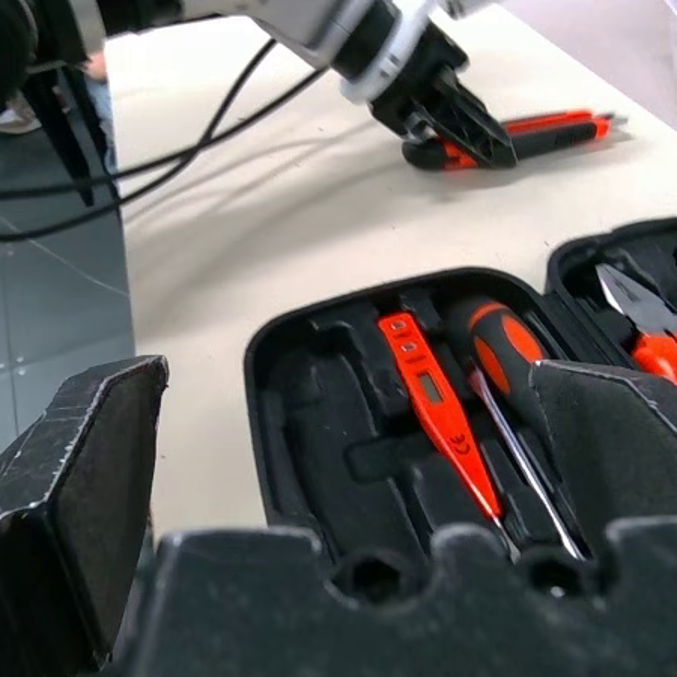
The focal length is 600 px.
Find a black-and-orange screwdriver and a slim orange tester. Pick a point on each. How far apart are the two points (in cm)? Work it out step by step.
Black-and-orange screwdriver: at (506, 352), depth: about 25.2 cm
Slim orange tester: at (432, 400), depth: about 24.4 cm
Difference across the image: about 3.8 cm
Depth difference = 25.2 - 24.4 = 0.8 cm
Straight-line distance = sqrt(difference across the image^2 + depth difference^2) = sqrt(3.8^2 + 0.8^2) = 3.9 cm
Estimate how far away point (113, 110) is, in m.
0.476
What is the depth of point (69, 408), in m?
0.070
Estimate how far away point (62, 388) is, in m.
0.074
